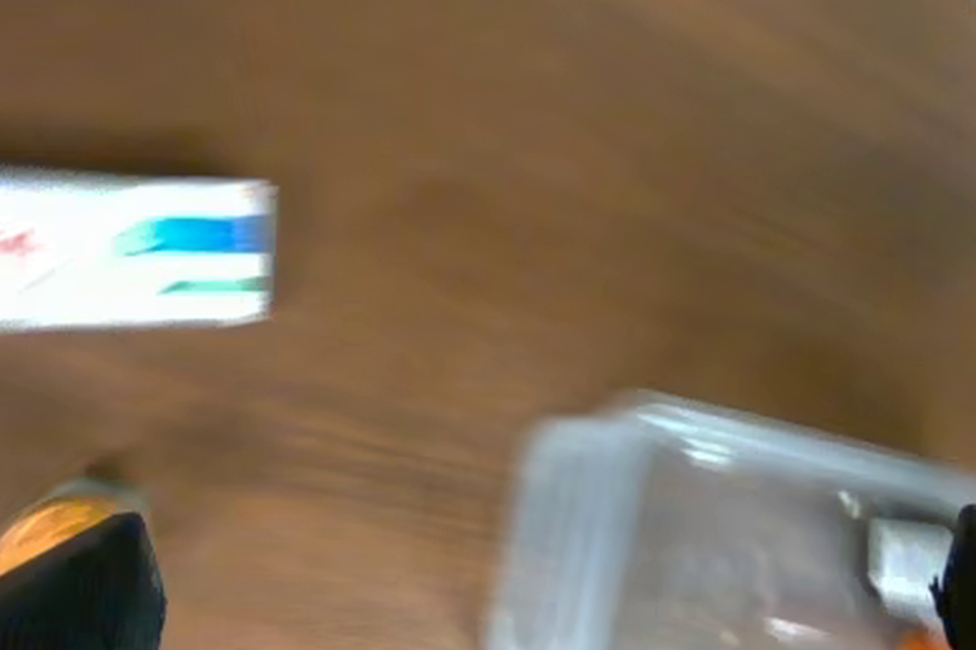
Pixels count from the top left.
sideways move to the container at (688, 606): right: 6.2 cm
